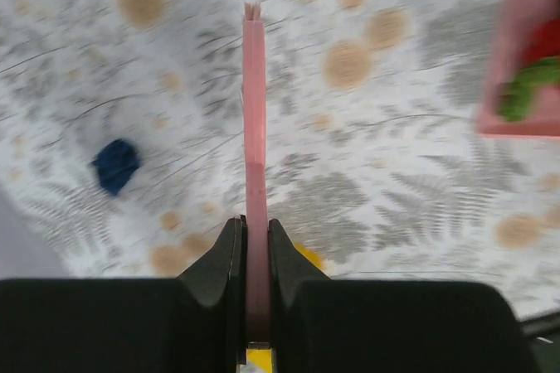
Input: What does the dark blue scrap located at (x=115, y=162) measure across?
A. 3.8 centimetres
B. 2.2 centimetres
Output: A. 3.8 centimetres
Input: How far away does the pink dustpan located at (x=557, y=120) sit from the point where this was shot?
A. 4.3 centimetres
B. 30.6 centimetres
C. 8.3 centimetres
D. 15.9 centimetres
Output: B. 30.6 centimetres
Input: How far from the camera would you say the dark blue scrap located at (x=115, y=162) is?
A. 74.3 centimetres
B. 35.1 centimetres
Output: B. 35.1 centimetres
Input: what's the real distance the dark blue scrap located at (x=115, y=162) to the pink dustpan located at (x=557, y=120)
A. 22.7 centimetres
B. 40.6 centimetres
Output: B. 40.6 centimetres
